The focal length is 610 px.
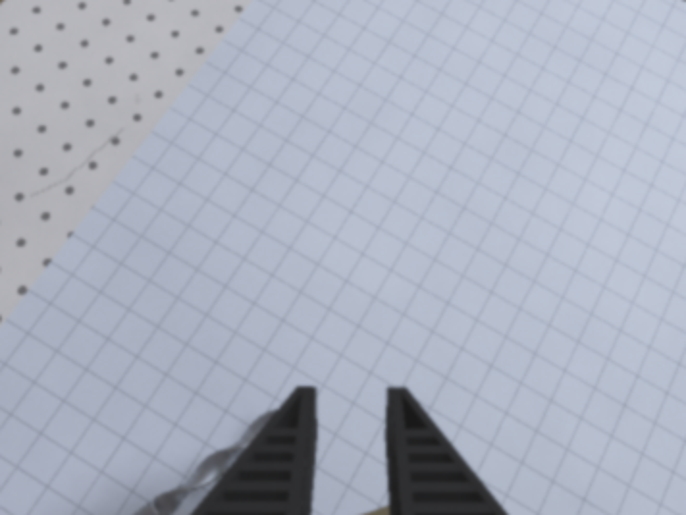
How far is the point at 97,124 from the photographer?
0.639 ft

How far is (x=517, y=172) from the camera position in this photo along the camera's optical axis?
7.73 inches

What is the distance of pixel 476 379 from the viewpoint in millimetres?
178

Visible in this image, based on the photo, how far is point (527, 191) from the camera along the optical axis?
0.20 m

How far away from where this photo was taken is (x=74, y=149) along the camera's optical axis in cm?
19.2

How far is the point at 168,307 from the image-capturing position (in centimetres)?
18.0

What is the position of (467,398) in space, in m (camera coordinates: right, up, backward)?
(0.036, -0.041, -0.177)

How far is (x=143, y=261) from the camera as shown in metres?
0.18

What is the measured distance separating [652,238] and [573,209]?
0.03m

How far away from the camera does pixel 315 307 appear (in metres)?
0.18

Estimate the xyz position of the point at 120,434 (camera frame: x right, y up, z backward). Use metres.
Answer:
(-0.061, -0.049, -0.170)

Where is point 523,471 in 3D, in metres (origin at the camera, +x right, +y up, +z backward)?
(0.051, -0.061, -0.172)

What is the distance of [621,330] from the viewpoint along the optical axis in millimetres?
184
